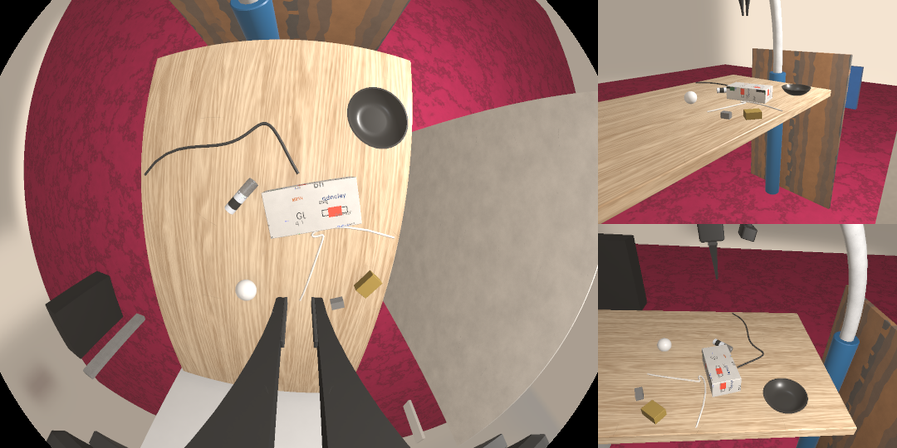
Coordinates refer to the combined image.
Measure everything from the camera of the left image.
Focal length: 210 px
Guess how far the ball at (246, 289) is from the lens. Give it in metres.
That's 0.368m.
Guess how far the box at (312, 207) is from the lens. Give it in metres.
That's 0.319m.
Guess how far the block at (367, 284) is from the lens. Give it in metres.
That's 0.380m.
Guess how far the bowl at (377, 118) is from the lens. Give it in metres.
That's 0.321m.
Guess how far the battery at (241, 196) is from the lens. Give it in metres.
That's 0.343m.
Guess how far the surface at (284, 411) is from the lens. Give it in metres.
That's 0.432m.
